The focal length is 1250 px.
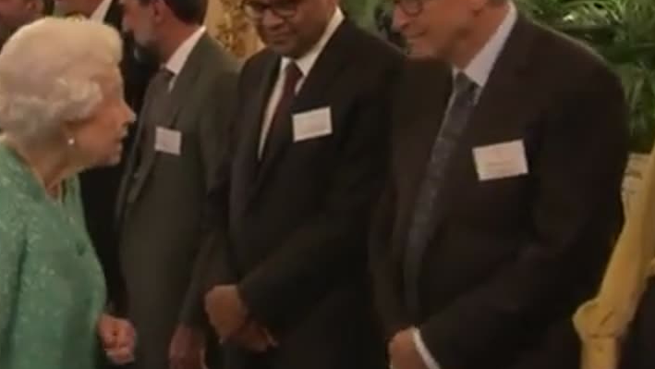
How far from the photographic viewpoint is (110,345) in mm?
2062

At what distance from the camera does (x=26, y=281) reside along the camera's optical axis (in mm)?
1933

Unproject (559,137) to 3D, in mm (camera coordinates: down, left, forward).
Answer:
(-80, -391, 2155)

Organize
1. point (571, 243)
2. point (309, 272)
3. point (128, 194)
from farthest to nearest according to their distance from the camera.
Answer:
point (128, 194) → point (309, 272) → point (571, 243)

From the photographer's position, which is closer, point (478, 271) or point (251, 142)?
point (478, 271)

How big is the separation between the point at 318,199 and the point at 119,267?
0.75 metres

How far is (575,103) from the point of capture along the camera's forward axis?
217 centimetres

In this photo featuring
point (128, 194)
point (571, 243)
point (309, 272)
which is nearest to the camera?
point (571, 243)

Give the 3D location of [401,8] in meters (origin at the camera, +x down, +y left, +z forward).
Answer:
(-0.32, -0.13, 2.30)

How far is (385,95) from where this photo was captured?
2.64 m

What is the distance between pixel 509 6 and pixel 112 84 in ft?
2.43

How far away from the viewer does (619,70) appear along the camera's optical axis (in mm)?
4627

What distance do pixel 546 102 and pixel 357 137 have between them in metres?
0.55

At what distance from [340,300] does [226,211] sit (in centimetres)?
38

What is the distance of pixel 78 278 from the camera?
202cm

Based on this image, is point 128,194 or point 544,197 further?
point 128,194

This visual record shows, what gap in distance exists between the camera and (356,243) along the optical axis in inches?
103

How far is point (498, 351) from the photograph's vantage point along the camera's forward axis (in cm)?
218

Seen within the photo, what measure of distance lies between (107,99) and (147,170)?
952 millimetres

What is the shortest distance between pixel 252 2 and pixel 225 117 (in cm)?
37

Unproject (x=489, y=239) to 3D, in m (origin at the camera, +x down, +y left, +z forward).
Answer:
(0.10, -0.28, 2.21)

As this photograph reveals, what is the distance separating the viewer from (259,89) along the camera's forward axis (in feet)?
9.22

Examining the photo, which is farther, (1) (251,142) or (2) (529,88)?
(1) (251,142)
